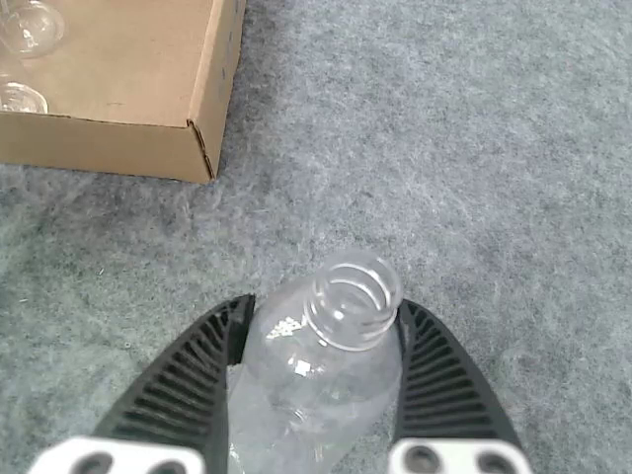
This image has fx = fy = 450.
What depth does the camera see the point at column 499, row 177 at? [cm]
23.3

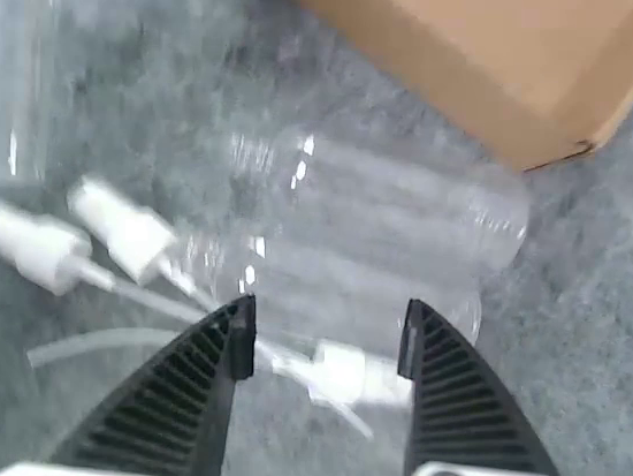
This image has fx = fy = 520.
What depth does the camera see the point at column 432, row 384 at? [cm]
10.2

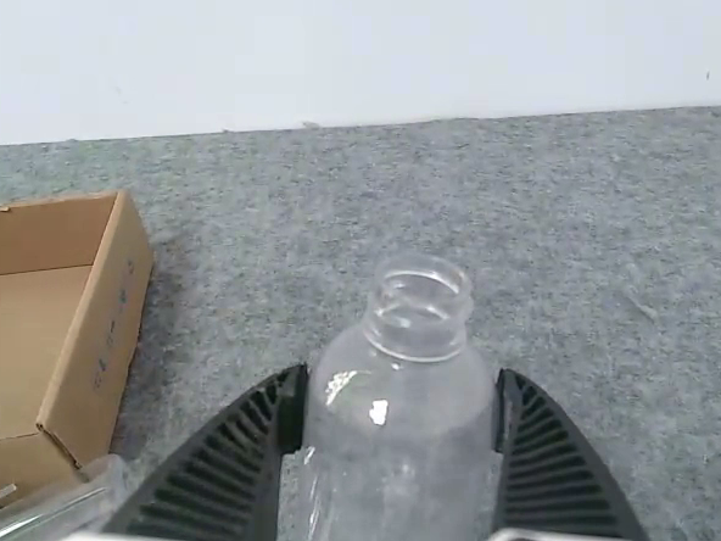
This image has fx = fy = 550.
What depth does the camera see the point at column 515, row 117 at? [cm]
36.2

